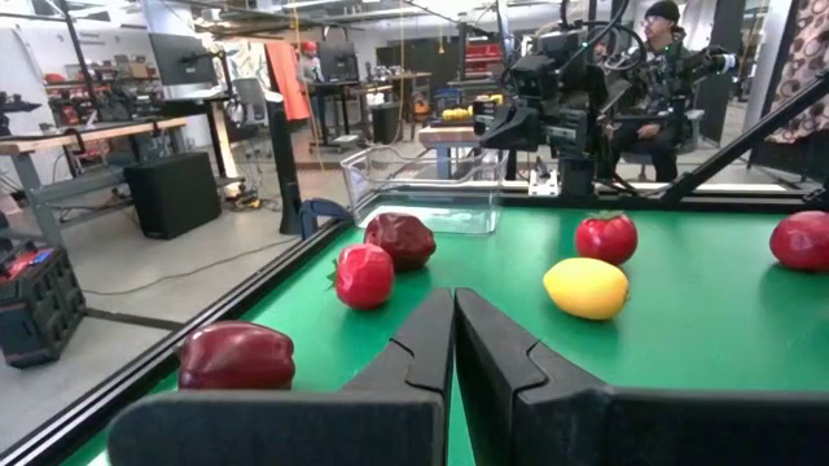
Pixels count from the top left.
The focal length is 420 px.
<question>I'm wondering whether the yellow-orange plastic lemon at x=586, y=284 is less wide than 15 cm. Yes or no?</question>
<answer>Yes</answer>
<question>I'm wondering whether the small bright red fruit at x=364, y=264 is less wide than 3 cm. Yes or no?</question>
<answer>No</answer>
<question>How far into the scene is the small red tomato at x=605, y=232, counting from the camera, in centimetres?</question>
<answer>About 46.9 cm</answer>
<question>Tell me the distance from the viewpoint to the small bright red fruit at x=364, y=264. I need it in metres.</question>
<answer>About 0.421 m</answer>
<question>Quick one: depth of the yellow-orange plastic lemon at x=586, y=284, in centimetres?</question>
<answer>About 38.1 cm</answer>
